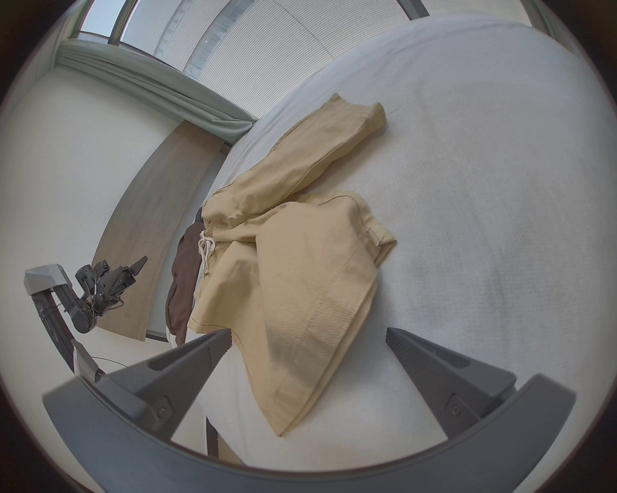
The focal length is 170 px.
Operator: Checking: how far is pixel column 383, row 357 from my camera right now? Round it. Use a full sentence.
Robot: Pixel column 383, row 357 lies at roughly 8 cm from the camera.
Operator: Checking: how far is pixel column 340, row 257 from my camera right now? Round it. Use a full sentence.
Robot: Pixel column 340, row 257 lies at roughly 10 cm from the camera.
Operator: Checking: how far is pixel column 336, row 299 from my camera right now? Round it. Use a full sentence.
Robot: Pixel column 336, row 299 lies at roughly 9 cm from the camera.
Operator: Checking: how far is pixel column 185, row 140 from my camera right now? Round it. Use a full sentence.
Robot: Pixel column 185, row 140 lies at roughly 91 cm from the camera.
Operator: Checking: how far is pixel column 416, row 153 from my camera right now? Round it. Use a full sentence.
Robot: Pixel column 416, row 153 lies at roughly 12 cm from the camera.
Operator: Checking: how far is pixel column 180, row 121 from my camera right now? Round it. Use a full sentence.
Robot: Pixel column 180, row 121 lies at roughly 88 cm from the camera.
